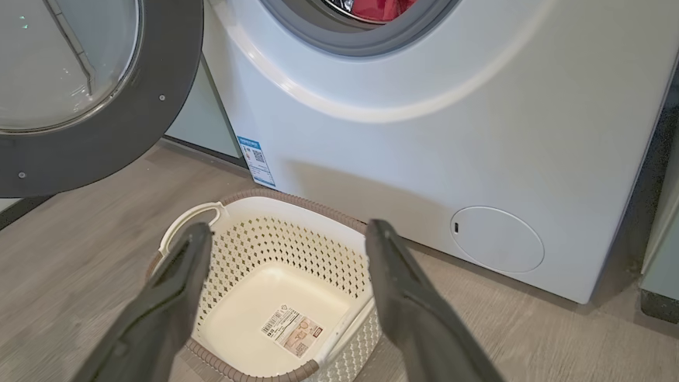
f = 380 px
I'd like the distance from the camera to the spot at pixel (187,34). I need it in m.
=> I'd estimate 0.488 metres.
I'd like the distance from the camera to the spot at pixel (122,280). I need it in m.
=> I'd estimate 0.679 metres.
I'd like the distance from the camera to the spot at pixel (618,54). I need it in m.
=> I'd estimate 0.304 metres.
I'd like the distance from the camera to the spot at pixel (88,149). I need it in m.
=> I'd estimate 0.463 metres.
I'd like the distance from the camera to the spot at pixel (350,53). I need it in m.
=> I'd estimate 0.467 metres.
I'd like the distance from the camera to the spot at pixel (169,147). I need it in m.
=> I'd estimate 1.080 metres.
